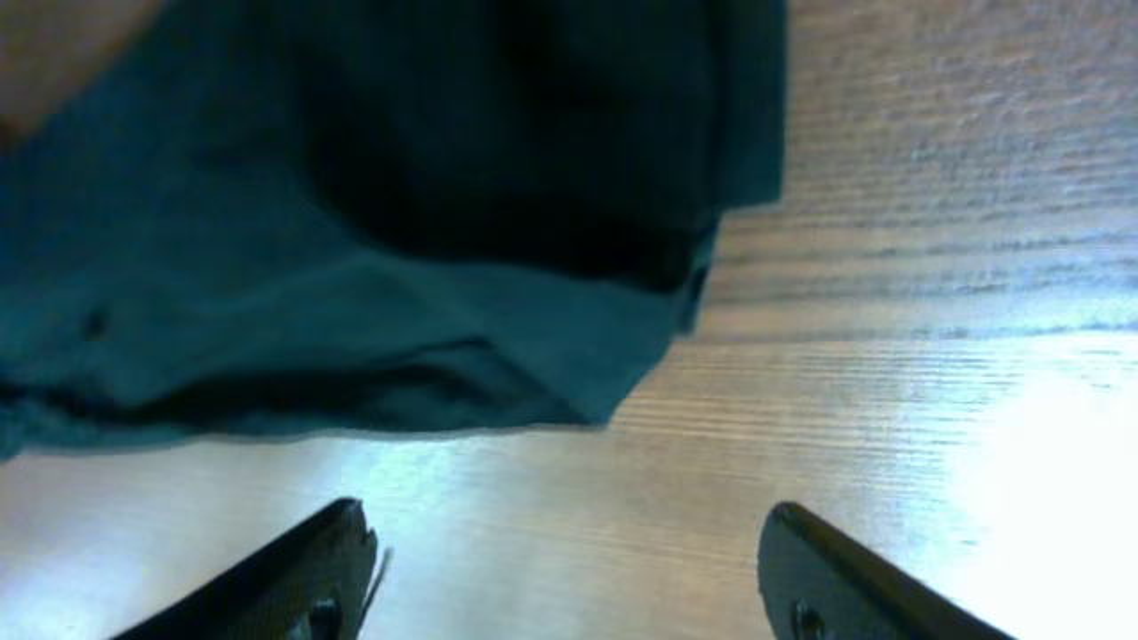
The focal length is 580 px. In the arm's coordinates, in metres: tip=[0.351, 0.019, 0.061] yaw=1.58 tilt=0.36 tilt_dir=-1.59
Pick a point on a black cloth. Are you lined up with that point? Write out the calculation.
Black cloth: at (361, 214)
Where the gripper would land: (653, 357)
Error right in the image ~ -0.082 m
Error up in the image ~ 0.032 m
Image right, in the arm's axes = (cos(yaw), sin(yaw)) = (cos(1.58), sin(1.58)) = (-0.009, 1.000)
Image up, in the arm's axes = (-sin(yaw), cos(yaw)) = (-1.000, -0.009)
Move = error right * image right + error up * image up = -0.082 * (-0.009, 1.000) + 0.032 * (-1.000, -0.009) = (-0.031, -0.082) m
Target = tip + move = (0.351, 0.019) + (-0.031, -0.082) = (0.320, -0.063) m
Distance to move = sqrt((-0.031)**2 + (-0.082)**2) = 0.088 m
Lined up (within 0.02 m)? 0.088 >= 0.02, so no
